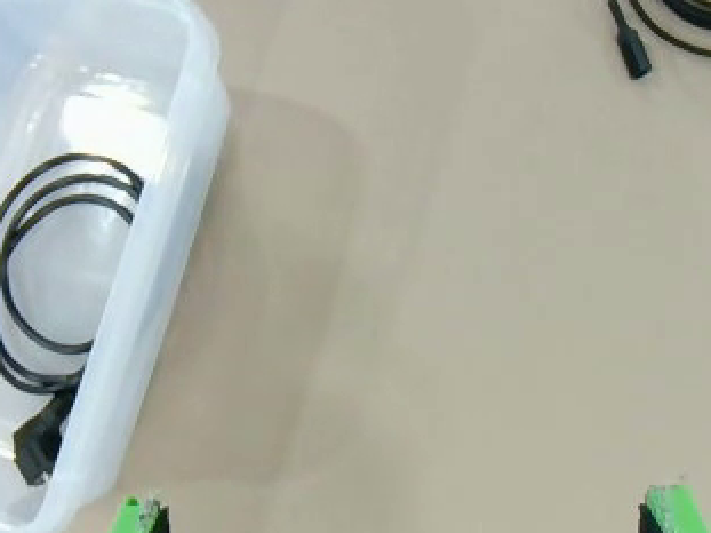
Q1. How far does the camera sit from the spot at pixel (x=465, y=321), in m?
A1. Its depth is about 0.512 m.

Q2. Find the distance between the spot at pixel (x=426, y=3) and the camera. Use m.
A2. The spot at pixel (x=426, y=3) sits about 0.553 m away.

Q3. Is the spot at pixel (x=501, y=399) more distant from the camera than 1 m?
A3. no

Q4. Find the distance between the spot at pixel (x=190, y=26) and the camera. Use m.
A4. 0.450 m or so.

Q5. Say the depth of the spot at pixel (x=467, y=385). Use m.
A5. Looks like 0.505 m.

Q6. The spot at pixel (x=467, y=385) and the spot at pixel (x=275, y=435): distance, in m?
A6. Around 0.126 m, point to point.

